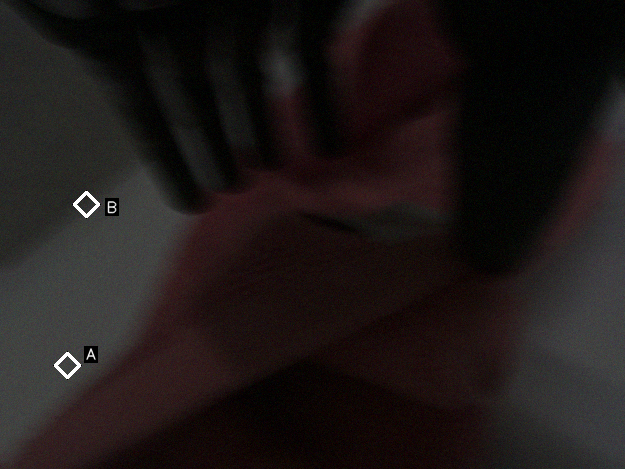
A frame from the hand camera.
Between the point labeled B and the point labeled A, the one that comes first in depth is the point labeled A.
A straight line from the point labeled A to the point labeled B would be 416 mm long.
